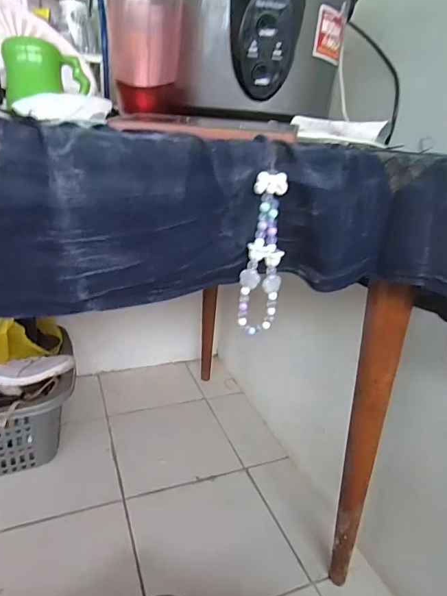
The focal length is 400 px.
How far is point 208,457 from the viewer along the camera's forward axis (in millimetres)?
1040

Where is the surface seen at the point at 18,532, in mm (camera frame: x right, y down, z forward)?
(-407, 466, 802)

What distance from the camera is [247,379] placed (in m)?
1.287

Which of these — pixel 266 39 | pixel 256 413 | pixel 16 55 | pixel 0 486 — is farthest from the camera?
pixel 256 413

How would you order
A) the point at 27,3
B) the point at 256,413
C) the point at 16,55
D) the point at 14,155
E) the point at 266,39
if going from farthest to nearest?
the point at 256,413
the point at 27,3
the point at 16,55
the point at 266,39
the point at 14,155

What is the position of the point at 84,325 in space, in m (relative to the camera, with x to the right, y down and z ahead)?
(-0.471, 0.094, 1.369)

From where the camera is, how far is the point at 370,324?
58.3cm

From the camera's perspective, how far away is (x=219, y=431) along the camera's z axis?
44.93 inches

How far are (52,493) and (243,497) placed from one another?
425mm

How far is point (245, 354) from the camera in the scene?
1279 mm

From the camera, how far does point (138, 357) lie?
141.4cm

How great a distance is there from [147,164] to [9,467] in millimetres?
898

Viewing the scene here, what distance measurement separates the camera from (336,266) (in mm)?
346

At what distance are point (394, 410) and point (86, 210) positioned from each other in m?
0.641

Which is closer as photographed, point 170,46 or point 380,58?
point 170,46

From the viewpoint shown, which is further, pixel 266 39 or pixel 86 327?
pixel 86 327

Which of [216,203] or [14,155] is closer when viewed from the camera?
[14,155]

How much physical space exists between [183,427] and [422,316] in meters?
0.733

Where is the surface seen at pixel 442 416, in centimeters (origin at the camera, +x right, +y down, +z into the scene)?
(33.7, 18.2, 62.2)

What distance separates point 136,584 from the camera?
2.380 ft

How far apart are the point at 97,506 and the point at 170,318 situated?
67.1 cm

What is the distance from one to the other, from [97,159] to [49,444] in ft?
2.914

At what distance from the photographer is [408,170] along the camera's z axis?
1.210ft
